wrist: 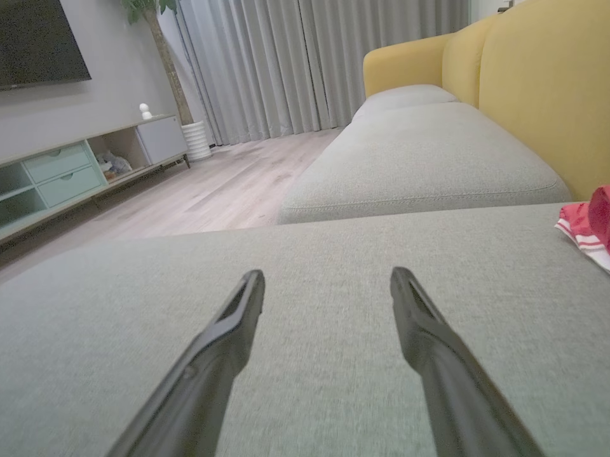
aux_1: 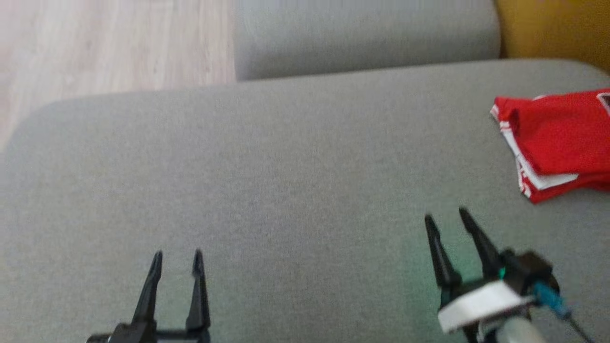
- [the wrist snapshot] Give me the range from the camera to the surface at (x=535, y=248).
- The surface at (x=535, y=248) has a depth from the camera of 0.27 meters.
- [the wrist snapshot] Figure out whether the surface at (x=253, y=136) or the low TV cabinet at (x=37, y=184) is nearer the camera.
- Weighing the low TV cabinet at (x=37, y=184) against the surface at (x=253, y=136) for camera distance, the nearer is the low TV cabinet at (x=37, y=184).
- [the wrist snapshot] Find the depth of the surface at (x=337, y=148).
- The image puts the surface at (x=337, y=148) at a depth of 0.89 meters.
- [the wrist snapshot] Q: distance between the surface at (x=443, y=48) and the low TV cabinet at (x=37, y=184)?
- The estimated distance from the low TV cabinet at (x=37, y=184) to the surface at (x=443, y=48) is 2.74 meters.
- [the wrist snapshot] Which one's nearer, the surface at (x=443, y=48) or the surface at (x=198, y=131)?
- The nearer to the camera, of the surface at (x=443, y=48) and the surface at (x=198, y=131), is the surface at (x=443, y=48).
